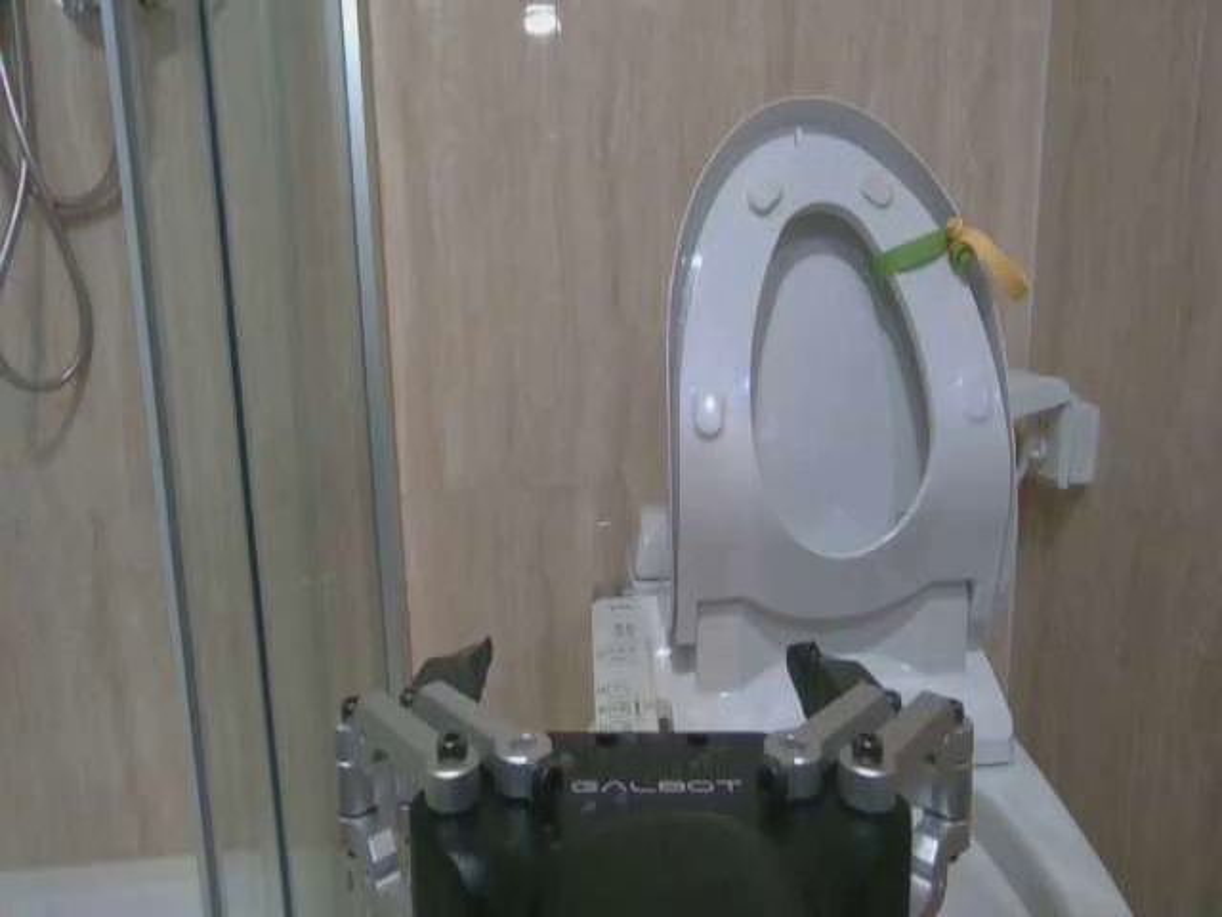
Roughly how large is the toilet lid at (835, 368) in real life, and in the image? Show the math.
Real size ≈ 37.9 cm
Edges: (670, 372), (1003, 364)
Size in the image = √((1003 − 670)² + (372 − 364)²) = 333 px
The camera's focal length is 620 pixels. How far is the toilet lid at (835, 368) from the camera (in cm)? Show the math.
Depth = focal length × real size ÷ size in the image = 620 × 37.9 ÷ 333 = 70.6 cm
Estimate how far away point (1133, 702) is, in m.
0.890
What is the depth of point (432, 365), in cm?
97.9
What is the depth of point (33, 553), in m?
0.956
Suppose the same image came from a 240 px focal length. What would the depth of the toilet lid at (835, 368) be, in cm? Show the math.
Depth = focal length × real size ÷ size in the image = 240 × 37.9 ÷ 333 = 27.3 cm
